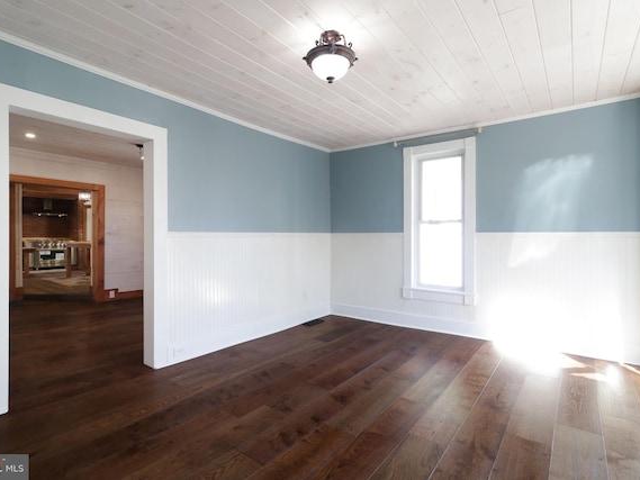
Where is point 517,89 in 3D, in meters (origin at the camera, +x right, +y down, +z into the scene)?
(1.77, -1.35, 3.13)

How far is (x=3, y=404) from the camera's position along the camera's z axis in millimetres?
2244

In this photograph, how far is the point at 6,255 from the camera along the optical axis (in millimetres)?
2254

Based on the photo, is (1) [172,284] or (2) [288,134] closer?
(1) [172,284]

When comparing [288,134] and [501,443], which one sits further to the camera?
[288,134]

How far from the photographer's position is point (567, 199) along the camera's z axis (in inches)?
142

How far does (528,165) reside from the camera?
3799mm

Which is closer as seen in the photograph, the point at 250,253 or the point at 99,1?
the point at 99,1

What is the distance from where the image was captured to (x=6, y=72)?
87.5 inches

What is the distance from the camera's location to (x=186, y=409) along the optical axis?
2.36m

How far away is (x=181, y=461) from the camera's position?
182 centimetres

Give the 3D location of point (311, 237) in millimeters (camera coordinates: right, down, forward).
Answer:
(-135, -33, 4963)

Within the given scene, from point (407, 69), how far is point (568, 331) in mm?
3094

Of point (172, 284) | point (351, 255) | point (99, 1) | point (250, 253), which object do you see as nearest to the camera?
point (99, 1)

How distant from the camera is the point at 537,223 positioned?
12.3 feet

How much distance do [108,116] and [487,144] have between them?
387 cm

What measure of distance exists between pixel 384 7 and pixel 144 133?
2177mm

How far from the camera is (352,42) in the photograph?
2.31 meters

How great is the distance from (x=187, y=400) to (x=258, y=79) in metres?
2.60

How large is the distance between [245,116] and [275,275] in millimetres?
1940

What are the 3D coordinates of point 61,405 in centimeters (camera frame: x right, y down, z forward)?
(-184, 117, 239)

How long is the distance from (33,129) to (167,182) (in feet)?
8.06

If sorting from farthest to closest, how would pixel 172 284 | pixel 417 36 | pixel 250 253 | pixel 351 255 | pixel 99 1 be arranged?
1. pixel 351 255
2. pixel 250 253
3. pixel 172 284
4. pixel 417 36
5. pixel 99 1
